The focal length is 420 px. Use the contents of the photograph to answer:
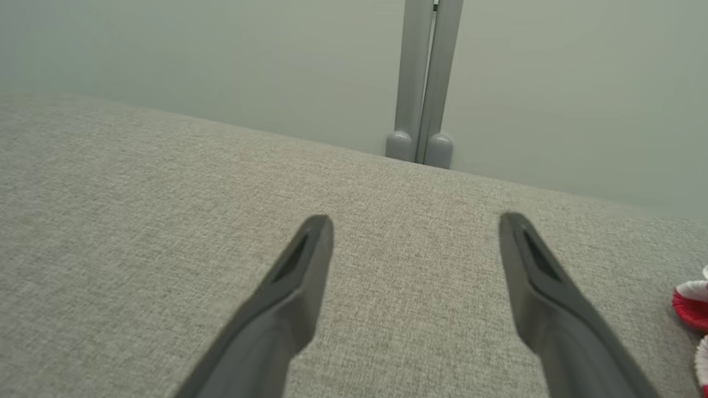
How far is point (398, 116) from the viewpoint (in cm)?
60.3

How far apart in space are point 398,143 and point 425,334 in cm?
47.0

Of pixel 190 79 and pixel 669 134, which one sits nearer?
pixel 669 134

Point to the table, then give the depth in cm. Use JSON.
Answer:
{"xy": [67, 228], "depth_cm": 21.4}

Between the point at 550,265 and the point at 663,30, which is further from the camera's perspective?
the point at 663,30

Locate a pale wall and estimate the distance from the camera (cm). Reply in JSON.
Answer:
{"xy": [665, 14], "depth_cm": 43.5}

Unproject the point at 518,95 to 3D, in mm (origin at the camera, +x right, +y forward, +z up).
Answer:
(219, 540, 139)

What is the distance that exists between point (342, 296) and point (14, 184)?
197 millimetres

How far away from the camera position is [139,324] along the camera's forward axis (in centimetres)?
16.9

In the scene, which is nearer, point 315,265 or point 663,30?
point 315,265

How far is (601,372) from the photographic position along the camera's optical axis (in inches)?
2.43

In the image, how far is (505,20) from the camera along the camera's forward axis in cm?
49.8

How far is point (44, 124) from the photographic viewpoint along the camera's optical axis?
0.314 meters

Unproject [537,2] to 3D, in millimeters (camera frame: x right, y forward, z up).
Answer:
(218, 475, 236)

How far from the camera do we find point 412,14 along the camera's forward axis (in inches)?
20.61

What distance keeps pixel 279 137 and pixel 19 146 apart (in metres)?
0.164

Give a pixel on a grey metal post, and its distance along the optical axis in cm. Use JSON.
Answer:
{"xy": [444, 23], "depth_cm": 52.4}

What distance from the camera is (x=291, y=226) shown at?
8.81 inches

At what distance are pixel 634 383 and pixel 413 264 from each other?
0.479 feet

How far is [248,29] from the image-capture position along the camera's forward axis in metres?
0.599
